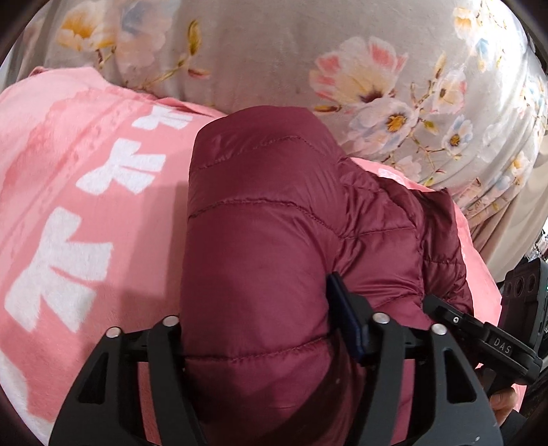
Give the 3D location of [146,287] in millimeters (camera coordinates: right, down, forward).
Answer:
(-96, 48, 133)

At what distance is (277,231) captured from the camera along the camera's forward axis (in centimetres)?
9.4

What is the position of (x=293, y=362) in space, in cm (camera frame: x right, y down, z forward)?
(0.8, 5.4, 6.9)

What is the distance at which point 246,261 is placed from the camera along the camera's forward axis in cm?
8.4

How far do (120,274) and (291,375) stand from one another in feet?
0.461

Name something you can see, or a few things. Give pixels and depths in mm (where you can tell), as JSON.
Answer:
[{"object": "maroon quilted jacket", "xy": [260, 213], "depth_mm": 95}, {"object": "pink blanket", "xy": [68, 192]}]

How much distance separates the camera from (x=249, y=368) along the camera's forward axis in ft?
0.202

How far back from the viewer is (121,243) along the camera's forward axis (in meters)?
0.146

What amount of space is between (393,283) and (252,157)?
0.389 ft

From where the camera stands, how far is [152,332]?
6.7 centimetres

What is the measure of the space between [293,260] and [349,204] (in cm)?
7.4

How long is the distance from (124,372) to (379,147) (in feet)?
2.083

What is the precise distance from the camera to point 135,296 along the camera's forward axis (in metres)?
0.123

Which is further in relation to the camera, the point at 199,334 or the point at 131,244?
the point at 131,244

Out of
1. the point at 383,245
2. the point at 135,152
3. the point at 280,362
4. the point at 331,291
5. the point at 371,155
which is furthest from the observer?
the point at 371,155

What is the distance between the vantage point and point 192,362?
64mm

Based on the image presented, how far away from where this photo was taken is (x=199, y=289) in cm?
8.1

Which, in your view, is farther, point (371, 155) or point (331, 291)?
point (371, 155)
